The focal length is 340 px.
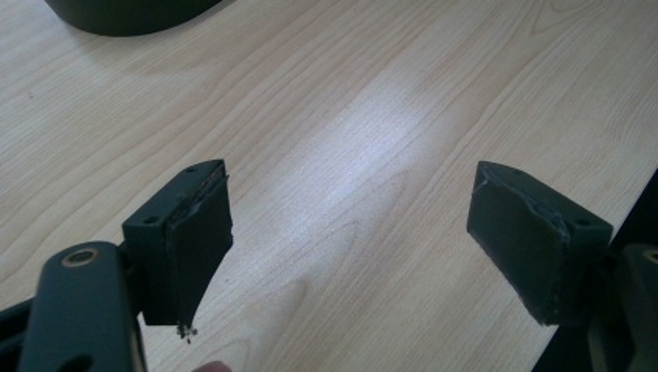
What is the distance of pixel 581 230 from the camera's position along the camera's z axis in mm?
69

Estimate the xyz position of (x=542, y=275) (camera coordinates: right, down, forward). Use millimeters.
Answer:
(50, 21, 78)

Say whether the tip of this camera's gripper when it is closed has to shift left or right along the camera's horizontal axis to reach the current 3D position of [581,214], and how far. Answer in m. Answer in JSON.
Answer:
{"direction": "right", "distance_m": 0.051}

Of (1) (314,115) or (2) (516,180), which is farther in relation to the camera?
(1) (314,115)

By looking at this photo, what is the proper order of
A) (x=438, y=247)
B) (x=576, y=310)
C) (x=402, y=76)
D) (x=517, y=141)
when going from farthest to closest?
1. (x=402, y=76)
2. (x=517, y=141)
3. (x=438, y=247)
4. (x=576, y=310)

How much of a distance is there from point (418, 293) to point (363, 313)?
28 millimetres

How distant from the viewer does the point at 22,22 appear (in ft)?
0.790

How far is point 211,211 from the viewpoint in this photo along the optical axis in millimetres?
93

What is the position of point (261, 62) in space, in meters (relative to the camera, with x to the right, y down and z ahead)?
(-0.045, -0.081, 0.221)

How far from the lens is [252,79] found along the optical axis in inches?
8.48

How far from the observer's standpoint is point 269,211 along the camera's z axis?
179 millimetres

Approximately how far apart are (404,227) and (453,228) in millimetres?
26

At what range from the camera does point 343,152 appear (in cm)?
19.3

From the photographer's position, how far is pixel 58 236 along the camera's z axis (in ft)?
0.579

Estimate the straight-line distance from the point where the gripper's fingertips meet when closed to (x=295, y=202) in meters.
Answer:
0.078

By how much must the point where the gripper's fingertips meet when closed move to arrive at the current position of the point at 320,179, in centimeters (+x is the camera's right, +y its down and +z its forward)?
(-1.0, 0.1, 7.9)

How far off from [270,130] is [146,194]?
7.7cm

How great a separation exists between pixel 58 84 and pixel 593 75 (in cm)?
34.4

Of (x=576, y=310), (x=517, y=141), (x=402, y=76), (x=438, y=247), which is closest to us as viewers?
(x=576, y=310)

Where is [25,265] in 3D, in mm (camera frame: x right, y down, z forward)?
(-155, 41, 171)

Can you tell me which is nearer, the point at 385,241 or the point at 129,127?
the point at 385,241

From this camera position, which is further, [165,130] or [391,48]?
[391,48]

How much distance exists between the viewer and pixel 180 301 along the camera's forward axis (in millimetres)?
76

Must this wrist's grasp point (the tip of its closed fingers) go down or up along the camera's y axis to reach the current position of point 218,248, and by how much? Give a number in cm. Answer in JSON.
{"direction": "down", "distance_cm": 2.3}

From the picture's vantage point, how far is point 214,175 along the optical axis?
0.320 ft

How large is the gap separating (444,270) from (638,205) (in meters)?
0.112

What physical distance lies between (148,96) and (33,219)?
93mm
